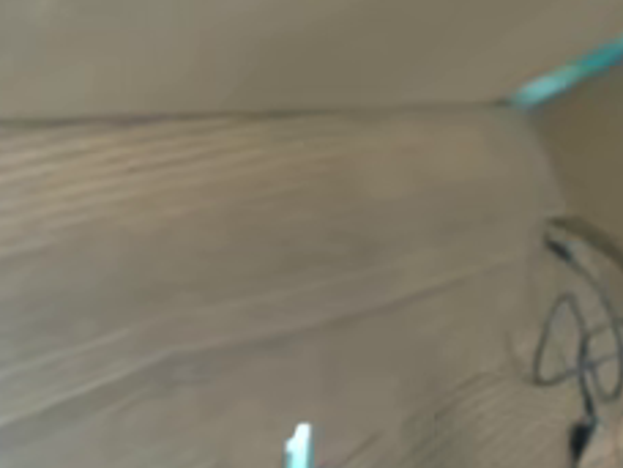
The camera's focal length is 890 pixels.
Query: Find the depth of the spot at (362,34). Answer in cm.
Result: 63.1 centimetres.
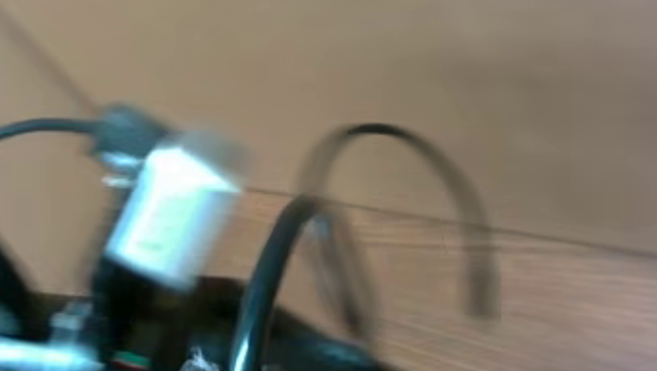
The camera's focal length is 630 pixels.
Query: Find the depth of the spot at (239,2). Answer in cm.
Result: 53.7 centimetres.
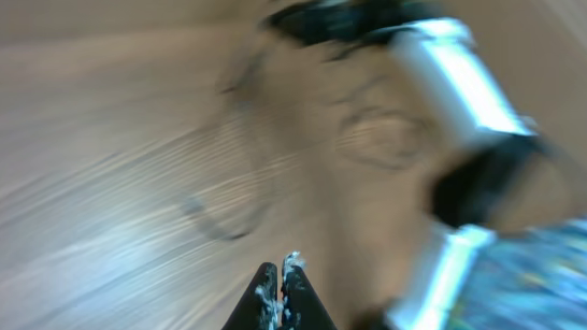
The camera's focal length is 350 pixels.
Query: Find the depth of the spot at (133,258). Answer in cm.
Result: 53.3 centimetres.
